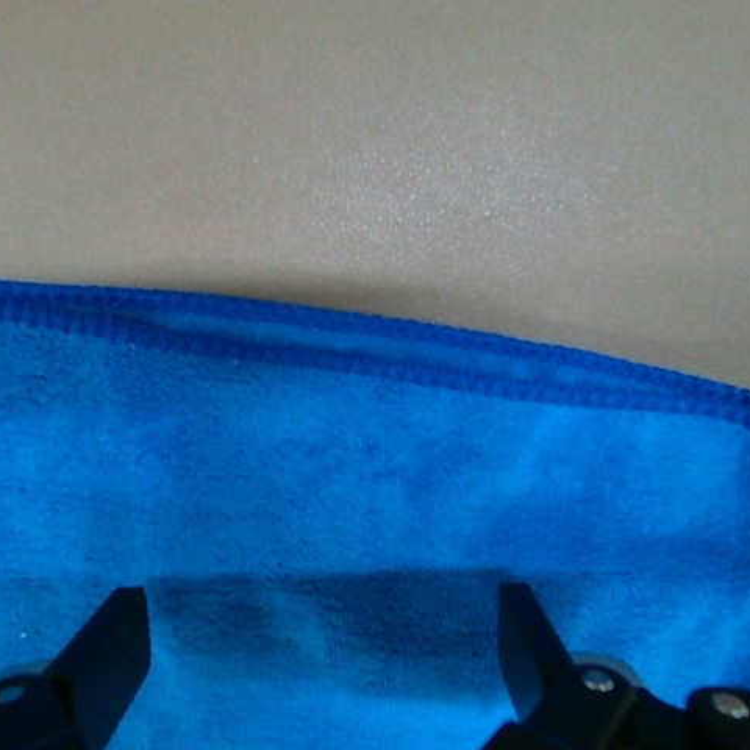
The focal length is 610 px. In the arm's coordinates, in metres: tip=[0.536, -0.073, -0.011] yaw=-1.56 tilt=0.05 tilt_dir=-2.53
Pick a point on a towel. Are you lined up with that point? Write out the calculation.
Towel: at (319, 485)
Going straight down, the gripper lands at: (323, 597)
Offset right in the picture ≈ 0.000 m
Offset up in the picture ≈ 0.036 m
Picture right, in the arm's axes = (cos(yaw), sin(yaw)) = (cos(-1.56), sin(-1.56)) = (0.011, -1.000)
Picture up, in the arm's axes = (-sin(yaw), cos(yaw)) = (1.000, 0.011)
Move = offset right × picture right + offset up × picture up = 0.000 × (0.011, -1.000) + 0.036 × (1.000, 0.011) = (0.036, 0.000) m
Target = tip + move = (0.536, -0.073) + (0.036, 0.000) = (0.572, -0.073) m
Distance to move = √(0.036² + 0.000²) = 0.036 m
Lined up (within 0.02 m)? 0.036 ≥ 0.02, so no
